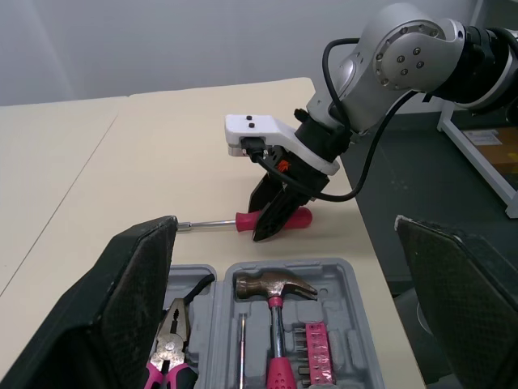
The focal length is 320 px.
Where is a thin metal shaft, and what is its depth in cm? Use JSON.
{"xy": [278, 330], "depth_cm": 25.6}
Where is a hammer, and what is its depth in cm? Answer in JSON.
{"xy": [272, 285], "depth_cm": 28.6}
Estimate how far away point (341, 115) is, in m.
0.277
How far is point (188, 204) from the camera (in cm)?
39.4
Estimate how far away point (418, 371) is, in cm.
23.8
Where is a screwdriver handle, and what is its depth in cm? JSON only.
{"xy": [301, 219], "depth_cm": 34.7}
